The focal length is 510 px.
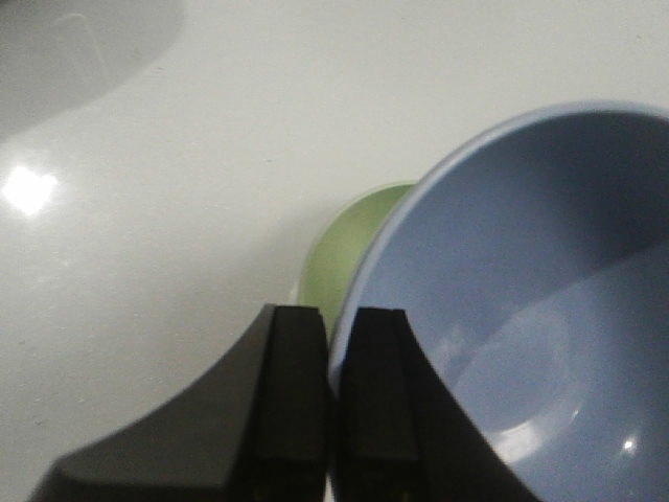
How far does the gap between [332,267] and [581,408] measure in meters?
0.145

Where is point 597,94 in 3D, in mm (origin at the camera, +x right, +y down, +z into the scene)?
(196, -99, 386)

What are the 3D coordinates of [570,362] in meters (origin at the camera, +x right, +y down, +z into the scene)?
(0.075, 0.043, 0.166)

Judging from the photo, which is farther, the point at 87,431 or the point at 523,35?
the point at 523,35

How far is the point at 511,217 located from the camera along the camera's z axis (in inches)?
5.93

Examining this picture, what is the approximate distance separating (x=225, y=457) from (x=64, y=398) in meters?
0.259

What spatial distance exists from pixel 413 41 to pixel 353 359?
1.079ft

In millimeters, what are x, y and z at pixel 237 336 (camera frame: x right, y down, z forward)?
(-57, 63, 301)

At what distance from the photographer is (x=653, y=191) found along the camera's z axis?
0.147m

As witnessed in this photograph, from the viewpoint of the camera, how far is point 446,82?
0.371 metres

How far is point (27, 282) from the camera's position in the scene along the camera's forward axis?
291 mm

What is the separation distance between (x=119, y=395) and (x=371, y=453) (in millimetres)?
251

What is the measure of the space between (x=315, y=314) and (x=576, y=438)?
0.346 feet

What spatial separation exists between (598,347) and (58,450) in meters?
0.264

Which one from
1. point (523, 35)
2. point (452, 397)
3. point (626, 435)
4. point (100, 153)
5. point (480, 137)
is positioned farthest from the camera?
point (523, 35)

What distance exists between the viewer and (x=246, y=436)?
0.070m

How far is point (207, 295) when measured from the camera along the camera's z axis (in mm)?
305

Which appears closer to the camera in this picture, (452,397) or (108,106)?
(452,397)

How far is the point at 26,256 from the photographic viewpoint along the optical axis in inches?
11.60

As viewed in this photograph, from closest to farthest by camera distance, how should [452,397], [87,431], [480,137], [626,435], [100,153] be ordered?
[452,397]
[480,137]
[626,435]
[87,431]
[100,153]

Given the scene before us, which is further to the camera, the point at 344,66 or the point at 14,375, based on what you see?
the point at 344,66

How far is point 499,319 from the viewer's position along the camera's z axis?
163mm

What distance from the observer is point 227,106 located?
341 millimetres
